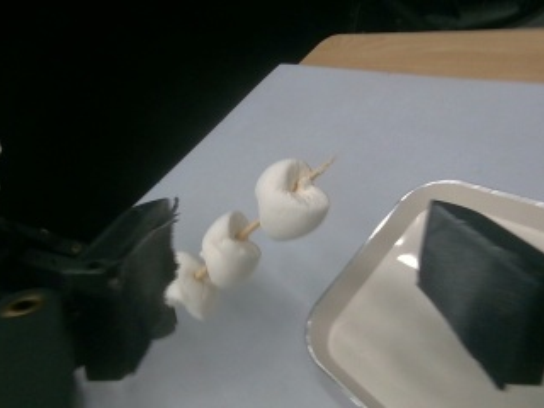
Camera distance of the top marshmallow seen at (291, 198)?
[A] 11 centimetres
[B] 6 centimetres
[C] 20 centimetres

[A]

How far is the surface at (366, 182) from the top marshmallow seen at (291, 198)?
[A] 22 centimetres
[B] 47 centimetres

[A]

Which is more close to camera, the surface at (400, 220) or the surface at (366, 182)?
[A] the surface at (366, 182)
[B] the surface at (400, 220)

[B]

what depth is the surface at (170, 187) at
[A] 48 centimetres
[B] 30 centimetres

[A]

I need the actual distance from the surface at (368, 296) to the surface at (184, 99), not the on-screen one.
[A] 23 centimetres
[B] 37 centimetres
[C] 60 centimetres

[C]

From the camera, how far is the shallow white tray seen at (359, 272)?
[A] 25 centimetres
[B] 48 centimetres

[A]

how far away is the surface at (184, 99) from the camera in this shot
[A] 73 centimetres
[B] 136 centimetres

[A]

